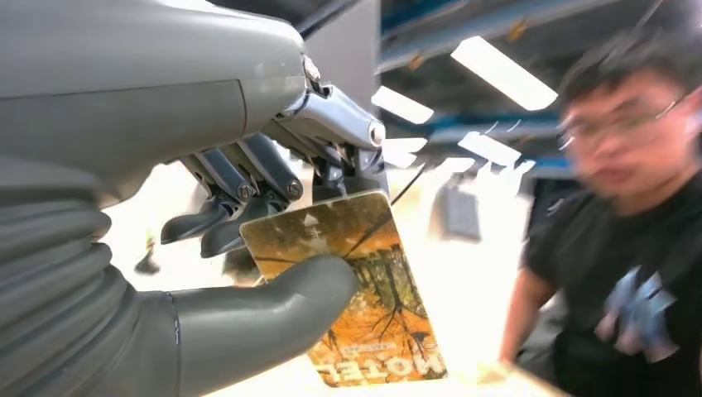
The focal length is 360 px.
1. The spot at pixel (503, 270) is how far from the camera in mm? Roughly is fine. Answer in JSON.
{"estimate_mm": 509}
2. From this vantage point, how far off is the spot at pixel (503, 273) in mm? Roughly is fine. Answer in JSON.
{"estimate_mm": 510}
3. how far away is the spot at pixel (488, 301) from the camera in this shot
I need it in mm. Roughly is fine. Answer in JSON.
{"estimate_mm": 498}
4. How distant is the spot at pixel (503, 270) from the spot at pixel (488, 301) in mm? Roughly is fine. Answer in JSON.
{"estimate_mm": 49}
